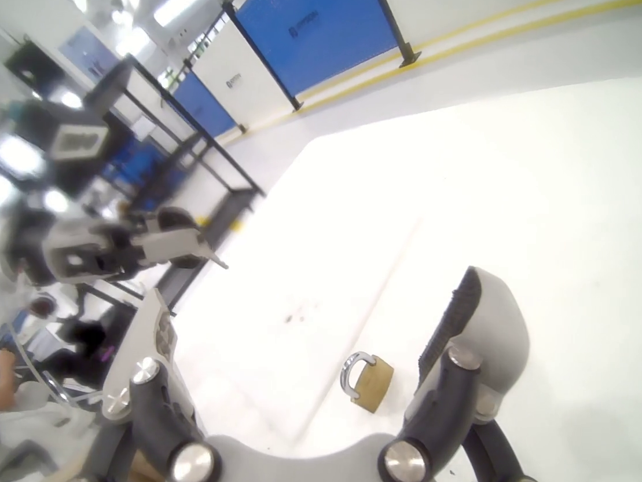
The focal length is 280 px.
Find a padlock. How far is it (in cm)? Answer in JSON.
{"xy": [369, 382], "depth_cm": 24.2}
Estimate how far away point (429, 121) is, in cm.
43.1
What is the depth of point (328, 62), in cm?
231.2
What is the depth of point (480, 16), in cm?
159.8
